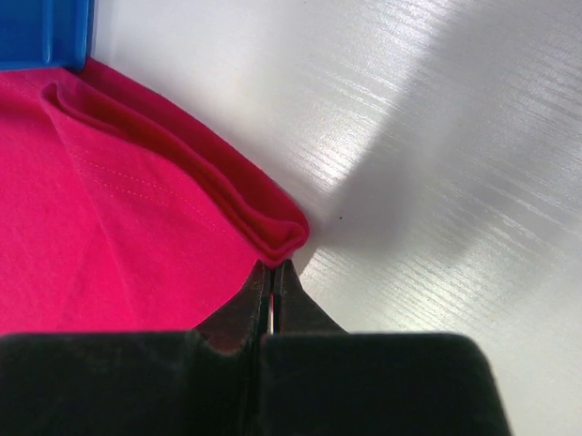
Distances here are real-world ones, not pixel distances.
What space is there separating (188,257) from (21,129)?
0.376ft

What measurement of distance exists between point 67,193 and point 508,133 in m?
0.205

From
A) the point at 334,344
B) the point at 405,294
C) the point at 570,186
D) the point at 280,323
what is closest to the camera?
the point at 334,344

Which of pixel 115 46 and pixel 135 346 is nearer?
pixel 135 346

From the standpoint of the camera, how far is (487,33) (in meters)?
0.108

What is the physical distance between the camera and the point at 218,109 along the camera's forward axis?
152 millimetres

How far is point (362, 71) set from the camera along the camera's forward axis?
0.410 feet

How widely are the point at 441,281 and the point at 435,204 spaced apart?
32mm

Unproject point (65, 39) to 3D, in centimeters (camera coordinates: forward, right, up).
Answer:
(15.4, -9.5, 7.5)

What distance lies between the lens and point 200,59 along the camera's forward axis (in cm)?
14.6

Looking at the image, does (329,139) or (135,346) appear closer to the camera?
(135,346)

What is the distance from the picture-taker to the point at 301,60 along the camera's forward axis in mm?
131

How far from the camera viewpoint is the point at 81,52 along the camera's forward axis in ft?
0.528

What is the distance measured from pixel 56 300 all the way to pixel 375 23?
23.5 centimetres

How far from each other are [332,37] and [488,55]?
4.9cm

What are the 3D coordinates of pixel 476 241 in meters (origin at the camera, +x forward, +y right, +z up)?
(0.132, 0.067, -0.008)

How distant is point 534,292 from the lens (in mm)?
130

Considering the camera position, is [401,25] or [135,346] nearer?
[135,346]

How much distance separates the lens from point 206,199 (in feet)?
0.507

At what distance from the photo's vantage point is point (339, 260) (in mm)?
156

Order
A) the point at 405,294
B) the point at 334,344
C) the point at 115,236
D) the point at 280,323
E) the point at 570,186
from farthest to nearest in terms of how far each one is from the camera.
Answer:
the point at 115,236 → the point at 405,294 → the point at 570,186 → the point at 280,323 → the point at 334,344

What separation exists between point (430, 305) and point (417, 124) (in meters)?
0.072

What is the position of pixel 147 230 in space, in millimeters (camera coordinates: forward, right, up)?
(172, -67, -6)
